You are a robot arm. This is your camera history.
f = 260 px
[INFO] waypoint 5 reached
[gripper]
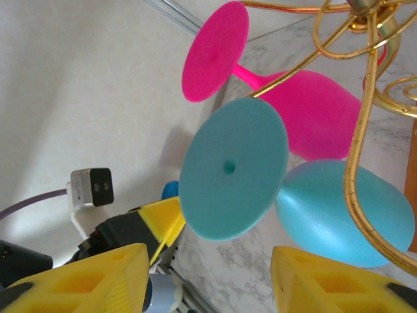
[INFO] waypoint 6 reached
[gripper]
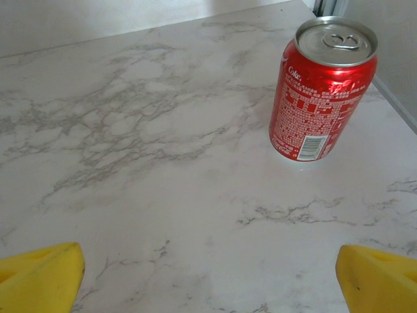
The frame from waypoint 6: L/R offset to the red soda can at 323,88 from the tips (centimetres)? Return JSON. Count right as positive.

{"right_cm": 7.6}

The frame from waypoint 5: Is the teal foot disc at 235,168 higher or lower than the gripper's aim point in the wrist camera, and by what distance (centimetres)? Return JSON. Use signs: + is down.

{"down_cm": -1.4}

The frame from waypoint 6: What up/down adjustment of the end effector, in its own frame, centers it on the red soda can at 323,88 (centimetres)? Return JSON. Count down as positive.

{"down_cm": -4.3}

